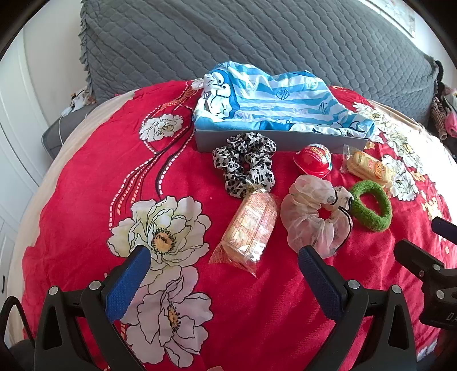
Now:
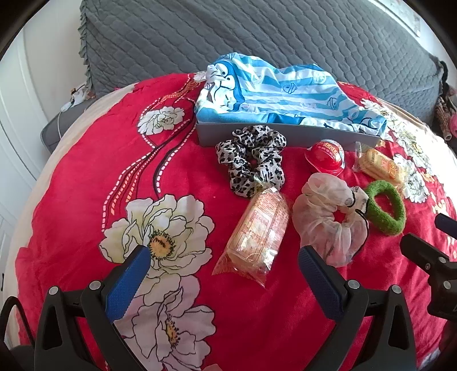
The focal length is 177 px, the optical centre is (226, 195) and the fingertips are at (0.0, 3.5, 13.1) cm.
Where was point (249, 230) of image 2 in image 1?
[240, 225]
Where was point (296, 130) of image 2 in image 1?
[286, 136]
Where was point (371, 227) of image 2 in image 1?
[356, 223]
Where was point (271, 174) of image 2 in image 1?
[262, 176]
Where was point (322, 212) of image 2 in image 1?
[307, 209]
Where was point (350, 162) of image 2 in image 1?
[338, 164]
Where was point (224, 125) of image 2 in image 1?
[219, 133]
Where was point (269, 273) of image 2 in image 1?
[259, 263]
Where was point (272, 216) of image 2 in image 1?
[261, 213]
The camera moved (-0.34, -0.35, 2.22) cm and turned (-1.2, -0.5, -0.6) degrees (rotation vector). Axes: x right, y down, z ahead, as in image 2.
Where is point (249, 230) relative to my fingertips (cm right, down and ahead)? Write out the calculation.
Same point in image 1: (240, 225)
Lens distortion: small
Corrected for the turn = (240, 225) rotated by (1.2, 0.5, 0.6) degrees = (241, 221)
Shift in y = 221 − 230 = -9 px, too small to triangulate
Depth ≈ 13.2 cm
Right of the camera = (x − centre x) × depth ÷ focal length = (249 − 226) × 13.2 ÷ 177 = 1.7 cm
Down from the camera = (y − centre y) × depth ÷ focal length = (230 − 195) × 13.2 ÷ 177 = 2.6 cm
From the fingertips = (right, down, depth) − fingertips = (1.7, 2.6, 13.2) − (0.0, 3.5, 13.1) = (1.7, -0.9, 0.1) cm
Between the fingers? yes
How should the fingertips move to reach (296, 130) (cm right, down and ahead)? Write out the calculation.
Same point in image 1: (286, 136)
Lens distortion: too large to triangulate
Depth ≈ 21.6 cm
Right of the camera ≈ 9.6 cm
Down from the camera ≈ -8.9 cm
From the fingertips = (right, down, depth) − fingertips = (9.6, -8.9, 21.6) − (0.0, 3.5, 13.1) = (9.6, -12.4, 8.5) cm
Between the fingers? no
